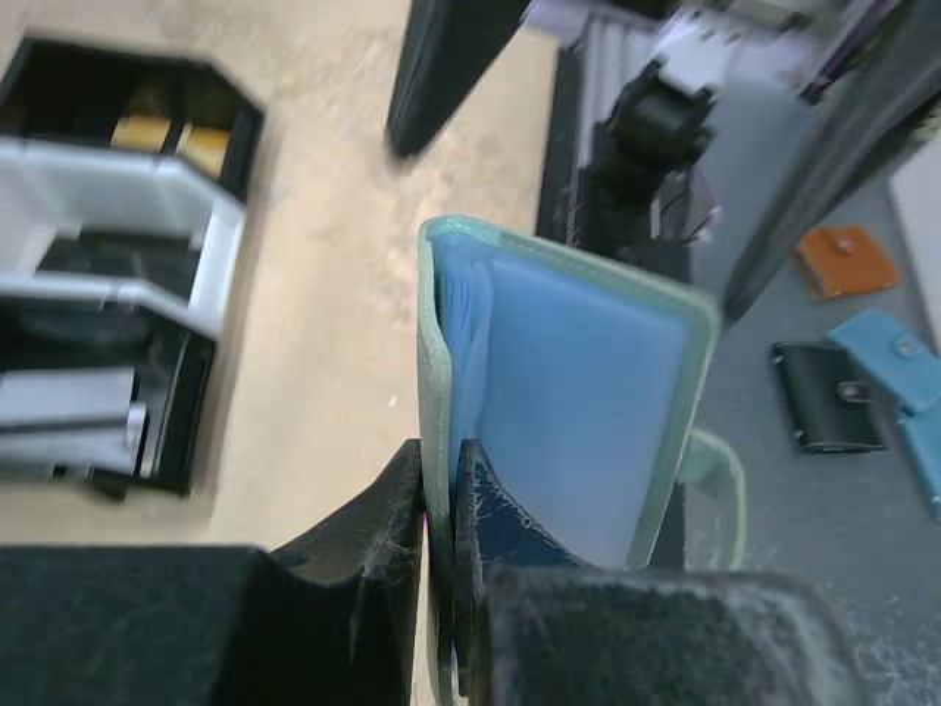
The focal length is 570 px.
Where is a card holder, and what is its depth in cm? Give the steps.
Position in the image: (828, 397)
Opposite edges: (811, 343), (843, 451)
Size in pixels = √((843 - 811)² + (451 - 343)²) = 113 px
True size ≈ 10.5 cm
Distance from the camera = focal length · true size / size in pixels = 570 · 10.5 / 113 = 53.0 cm
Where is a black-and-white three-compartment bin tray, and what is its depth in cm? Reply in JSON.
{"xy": [90, 103], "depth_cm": 51.0}
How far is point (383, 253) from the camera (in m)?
0.521
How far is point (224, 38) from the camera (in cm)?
60.3
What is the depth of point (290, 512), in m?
0.409
